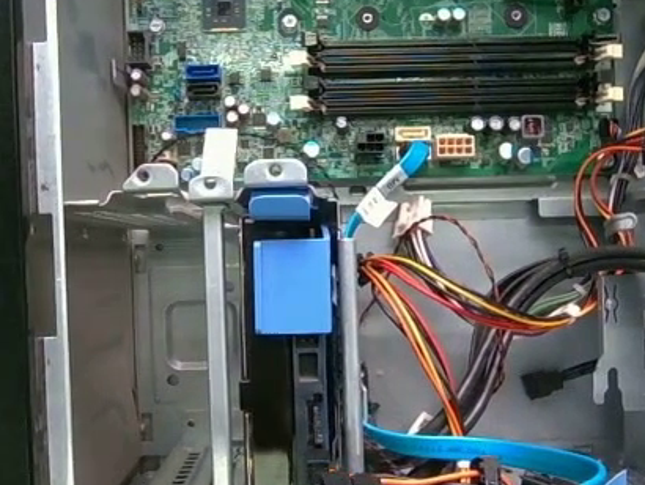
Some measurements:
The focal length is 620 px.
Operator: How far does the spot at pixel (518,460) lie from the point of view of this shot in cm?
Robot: 20.4 cm
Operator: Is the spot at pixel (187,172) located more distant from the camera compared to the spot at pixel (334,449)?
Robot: yes
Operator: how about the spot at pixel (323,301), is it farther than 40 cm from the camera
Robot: no
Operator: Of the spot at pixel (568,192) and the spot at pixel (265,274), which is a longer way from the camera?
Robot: the spot at pixel (568,192)
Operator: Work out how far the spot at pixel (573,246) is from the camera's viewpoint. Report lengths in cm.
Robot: 33.0 cm
